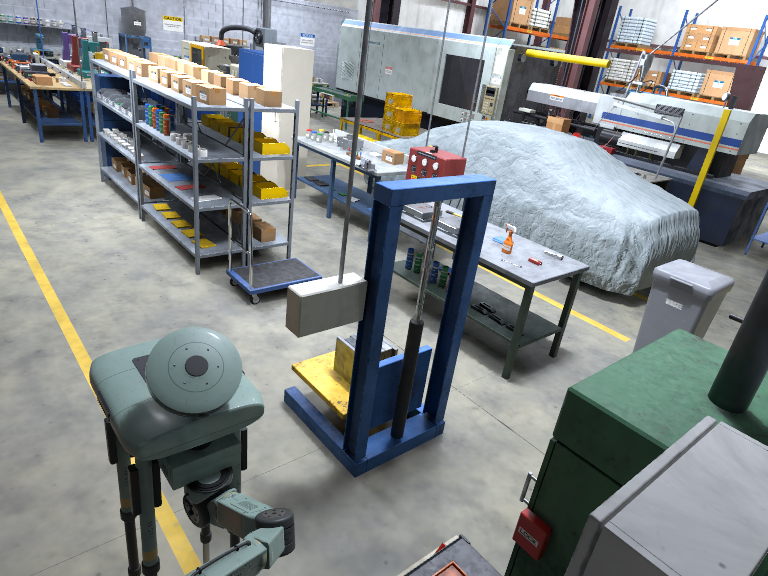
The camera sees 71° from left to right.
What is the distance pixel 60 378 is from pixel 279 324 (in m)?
1.599

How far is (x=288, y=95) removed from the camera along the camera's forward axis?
24.251 ft

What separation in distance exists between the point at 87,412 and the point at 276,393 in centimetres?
113.7

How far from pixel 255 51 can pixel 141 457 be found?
7711mm

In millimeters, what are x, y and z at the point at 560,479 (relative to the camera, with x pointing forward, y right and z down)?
(1550, 512, 555)

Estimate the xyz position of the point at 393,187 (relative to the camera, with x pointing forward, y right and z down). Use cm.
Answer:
(236.9, 4.2, -44.5)

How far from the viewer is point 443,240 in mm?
4328

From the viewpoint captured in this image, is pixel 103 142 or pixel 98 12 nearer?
pixel 103 142

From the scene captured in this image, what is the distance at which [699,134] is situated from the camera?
8.300m

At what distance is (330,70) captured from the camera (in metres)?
17.156

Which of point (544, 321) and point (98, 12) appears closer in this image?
point (544, 321)

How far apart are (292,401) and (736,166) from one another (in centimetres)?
1060.0

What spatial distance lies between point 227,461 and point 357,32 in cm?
1366.8

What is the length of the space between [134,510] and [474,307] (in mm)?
3334

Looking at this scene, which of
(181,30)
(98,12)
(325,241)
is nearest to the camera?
(325,241)

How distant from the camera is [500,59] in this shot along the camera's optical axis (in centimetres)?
1022.2

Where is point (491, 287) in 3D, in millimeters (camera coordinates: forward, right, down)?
(5716, 1149, -5)

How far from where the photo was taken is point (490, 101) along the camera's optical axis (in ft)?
34.442

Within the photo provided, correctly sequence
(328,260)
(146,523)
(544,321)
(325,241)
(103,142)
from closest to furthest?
(146,523), (544,321), (328,260), (325,241), (103,142)

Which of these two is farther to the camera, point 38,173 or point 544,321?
point 38,173

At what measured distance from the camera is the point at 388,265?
99.17 inches

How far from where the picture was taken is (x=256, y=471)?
2990 mm

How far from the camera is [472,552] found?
1.541 meters
